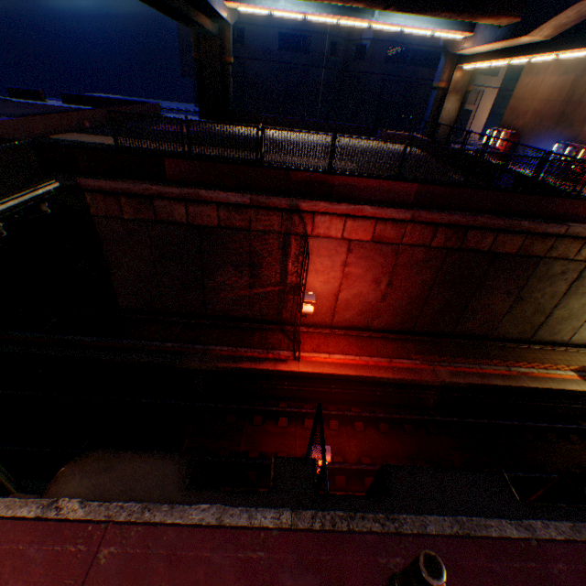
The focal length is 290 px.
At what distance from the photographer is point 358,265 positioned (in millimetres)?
12398

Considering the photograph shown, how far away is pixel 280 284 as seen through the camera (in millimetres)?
12945

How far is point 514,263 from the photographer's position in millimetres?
12273

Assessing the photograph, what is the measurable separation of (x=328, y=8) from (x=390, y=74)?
18.4 meters

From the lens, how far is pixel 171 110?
118ft

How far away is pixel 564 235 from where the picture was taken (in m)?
11.5

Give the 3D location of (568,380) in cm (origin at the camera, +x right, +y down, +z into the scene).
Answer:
(1241, 394, 1321)

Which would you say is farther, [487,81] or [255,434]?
[487,81]

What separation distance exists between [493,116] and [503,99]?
11.4 ft

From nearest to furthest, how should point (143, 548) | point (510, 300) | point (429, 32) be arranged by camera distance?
point (143, 548) → point (510, 300) → point (429, 32)

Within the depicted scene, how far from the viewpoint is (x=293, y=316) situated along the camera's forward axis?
45.9 ft

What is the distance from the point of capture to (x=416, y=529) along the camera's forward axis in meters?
2.76

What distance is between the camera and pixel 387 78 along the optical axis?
115ft

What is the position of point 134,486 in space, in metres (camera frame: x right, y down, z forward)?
(-1.70, 2.08, 3.14)

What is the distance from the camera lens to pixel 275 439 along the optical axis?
1100cm

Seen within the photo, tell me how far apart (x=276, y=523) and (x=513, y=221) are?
42.0 ft

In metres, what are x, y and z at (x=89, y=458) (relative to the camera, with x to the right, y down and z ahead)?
(-2.31, 1.88, 3.33)

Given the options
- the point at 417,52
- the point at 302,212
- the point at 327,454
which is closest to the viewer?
the point at 327,454

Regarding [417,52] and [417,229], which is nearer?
[417,229]

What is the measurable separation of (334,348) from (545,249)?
374 inches

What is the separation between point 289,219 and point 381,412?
8720mm

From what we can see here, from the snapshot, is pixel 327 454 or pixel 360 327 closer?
pixel 327 454

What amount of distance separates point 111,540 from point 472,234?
43.4 ft
